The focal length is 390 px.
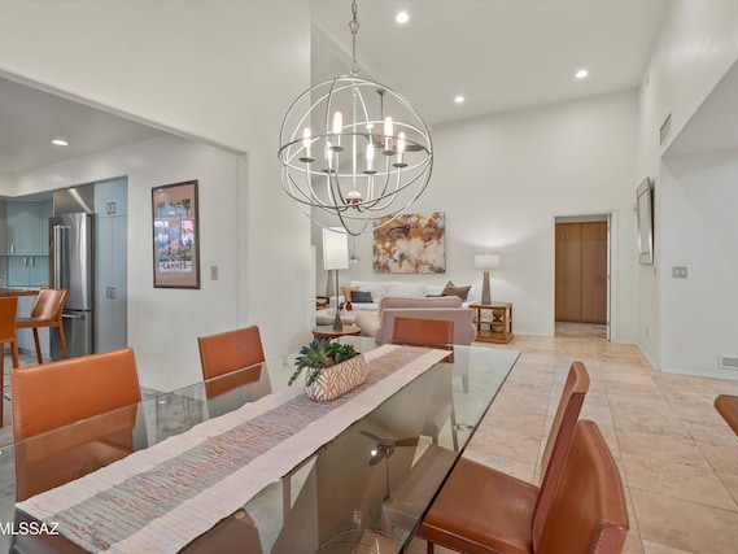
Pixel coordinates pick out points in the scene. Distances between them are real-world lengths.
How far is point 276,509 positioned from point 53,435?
2.86 feet

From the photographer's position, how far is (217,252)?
11.2 feet

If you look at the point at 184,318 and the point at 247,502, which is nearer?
the point at 247,502

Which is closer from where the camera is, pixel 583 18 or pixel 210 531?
pixel 210 531

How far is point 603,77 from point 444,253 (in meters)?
3.60

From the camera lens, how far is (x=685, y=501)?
2.01 meters

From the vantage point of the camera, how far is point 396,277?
26.2ft

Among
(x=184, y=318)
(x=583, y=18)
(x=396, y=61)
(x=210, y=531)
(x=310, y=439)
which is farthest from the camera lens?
(x=396, y=61)

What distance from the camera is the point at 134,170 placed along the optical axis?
3986 mm

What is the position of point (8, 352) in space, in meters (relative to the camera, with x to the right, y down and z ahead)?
(-5.13, 1.07, 5.40)

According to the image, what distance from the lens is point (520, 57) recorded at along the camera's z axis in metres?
5.14

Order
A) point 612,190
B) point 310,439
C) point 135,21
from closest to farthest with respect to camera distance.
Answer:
point 310,439
point 135,21
point 612,190

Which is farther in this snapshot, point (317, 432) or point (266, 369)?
point (266, 369)

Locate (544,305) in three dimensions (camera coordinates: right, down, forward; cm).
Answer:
(297, 49, 667)

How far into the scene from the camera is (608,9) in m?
4.22

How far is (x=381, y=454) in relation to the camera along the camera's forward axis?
46.6 inches

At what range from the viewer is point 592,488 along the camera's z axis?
2.12 ft

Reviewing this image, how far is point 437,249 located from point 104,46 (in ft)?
20.1

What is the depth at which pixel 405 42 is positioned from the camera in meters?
4.70

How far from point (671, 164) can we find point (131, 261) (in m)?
5.87

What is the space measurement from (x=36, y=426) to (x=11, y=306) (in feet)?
7.00

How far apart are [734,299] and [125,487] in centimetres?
531

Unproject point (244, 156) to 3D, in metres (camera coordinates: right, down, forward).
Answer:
(-1.02, -0.98, 3.14)
